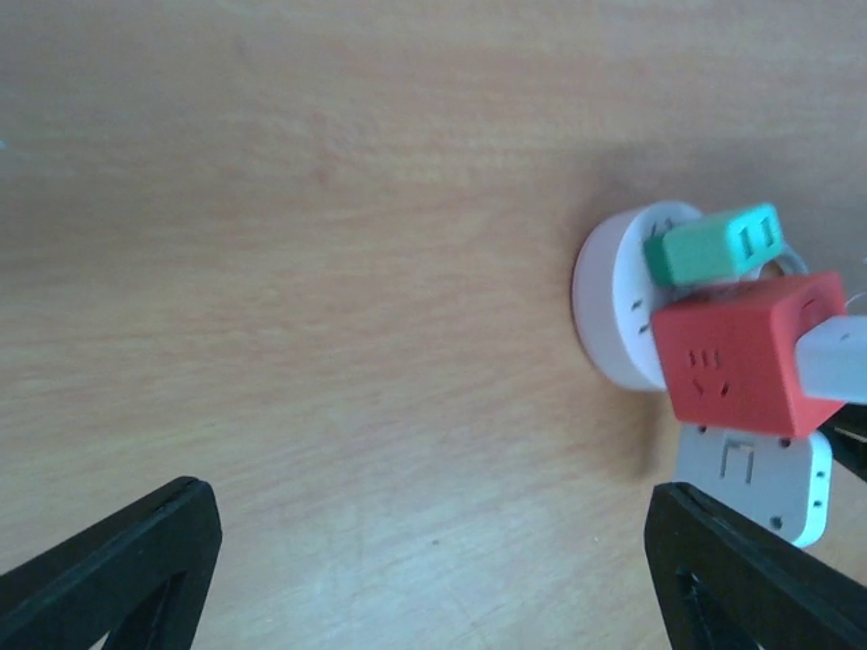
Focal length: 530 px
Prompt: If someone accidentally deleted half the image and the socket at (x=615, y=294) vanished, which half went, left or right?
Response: right

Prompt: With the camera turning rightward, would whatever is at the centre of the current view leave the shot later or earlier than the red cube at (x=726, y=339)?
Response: earlier

